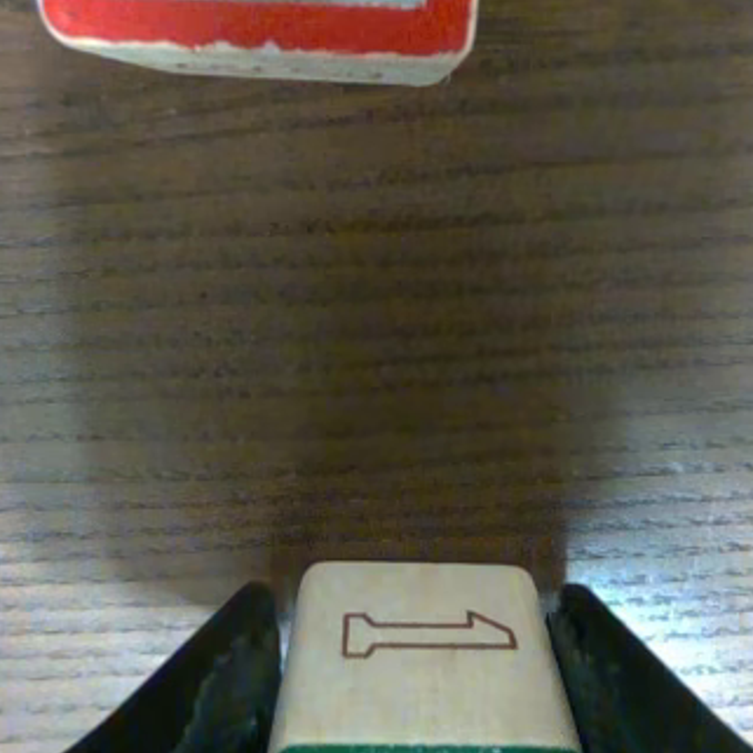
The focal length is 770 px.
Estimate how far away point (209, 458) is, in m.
0.093
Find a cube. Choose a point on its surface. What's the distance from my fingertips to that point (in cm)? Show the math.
Where the fingertips would meet: at (398, 629), depth: about 9.5 cm
Cube: at (425, 697), depth: about 7.2 cm
Ahead = object depth - fingertip depth = 7.2 - 9.5 = -2.3 cm
Right of the fingertips: about 0.3 cm
Down from the fingertips: about -0.2 cm
Total distance = sqrt(ahead^2 + right^2 + down^2) = sqrt((-2.3)^2 + 0.3^2 + (-0.2)^2) = 2.3 cm
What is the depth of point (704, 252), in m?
0.087
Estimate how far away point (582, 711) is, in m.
0.075
